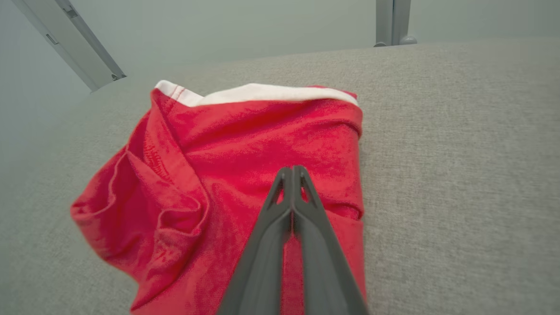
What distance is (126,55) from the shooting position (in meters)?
0.883

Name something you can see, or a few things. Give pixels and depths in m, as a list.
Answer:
- red garment [217, 146]: 0.147 m

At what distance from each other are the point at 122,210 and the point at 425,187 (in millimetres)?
174

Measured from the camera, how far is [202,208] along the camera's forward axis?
113mm

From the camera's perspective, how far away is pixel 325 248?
0.210ft

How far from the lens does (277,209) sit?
80 millimetres

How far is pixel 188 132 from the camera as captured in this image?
0.499ft

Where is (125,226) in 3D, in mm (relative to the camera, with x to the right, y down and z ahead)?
(-82, 37, 125)

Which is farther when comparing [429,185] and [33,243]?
[33,243]

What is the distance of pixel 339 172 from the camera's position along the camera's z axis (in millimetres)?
125

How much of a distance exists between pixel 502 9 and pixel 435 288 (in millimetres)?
619

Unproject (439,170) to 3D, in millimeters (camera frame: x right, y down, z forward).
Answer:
(102, 8, 148)

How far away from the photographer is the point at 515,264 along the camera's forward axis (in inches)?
4.18

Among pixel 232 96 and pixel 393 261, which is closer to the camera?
pixel 393 261

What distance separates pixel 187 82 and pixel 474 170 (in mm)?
357

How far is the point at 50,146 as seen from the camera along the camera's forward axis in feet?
1.140

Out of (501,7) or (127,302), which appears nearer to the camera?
(127,302)

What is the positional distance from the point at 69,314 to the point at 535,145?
334 mm
